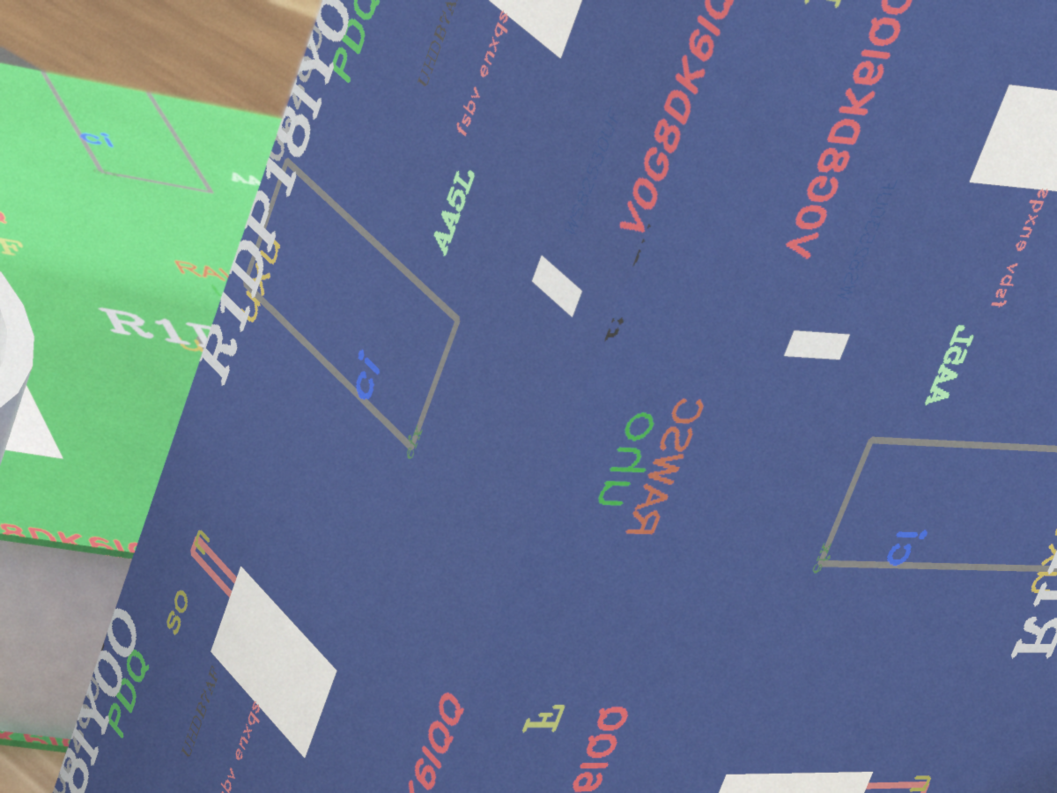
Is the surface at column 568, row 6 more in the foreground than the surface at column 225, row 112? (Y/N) Y
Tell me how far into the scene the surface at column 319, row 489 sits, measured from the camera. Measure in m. about 0.434 m
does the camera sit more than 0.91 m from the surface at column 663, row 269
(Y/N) N
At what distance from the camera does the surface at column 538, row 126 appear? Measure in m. about 0.407 m
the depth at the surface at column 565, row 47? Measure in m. about 0.404 m
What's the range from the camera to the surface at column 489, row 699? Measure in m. about 0.413 m
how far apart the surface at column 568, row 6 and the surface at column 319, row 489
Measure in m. about 0.062 m
